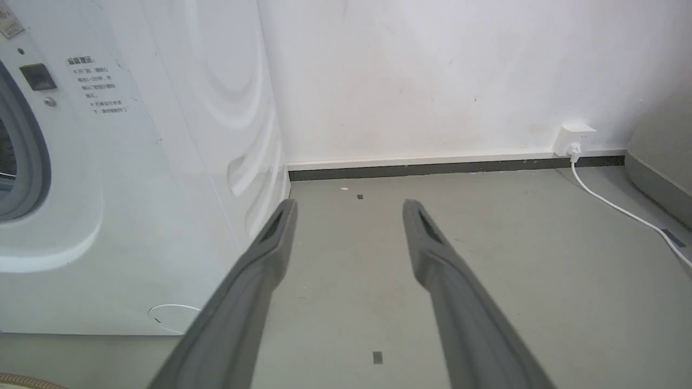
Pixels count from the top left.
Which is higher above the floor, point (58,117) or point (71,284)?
Point (58,117) is higher.
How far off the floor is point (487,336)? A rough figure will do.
It's 18 inches up.
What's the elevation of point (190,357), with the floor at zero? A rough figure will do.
Its height is 19 inches.
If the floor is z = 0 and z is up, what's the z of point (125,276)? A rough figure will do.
It's 9 inches up.
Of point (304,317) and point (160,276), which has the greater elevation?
It's point (160,276).
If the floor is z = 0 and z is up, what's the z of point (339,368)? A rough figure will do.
It's 0 inches up.
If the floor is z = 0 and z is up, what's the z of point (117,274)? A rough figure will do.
Its height is 9 inches.
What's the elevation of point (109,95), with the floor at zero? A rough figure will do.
Its height is 18 inches.
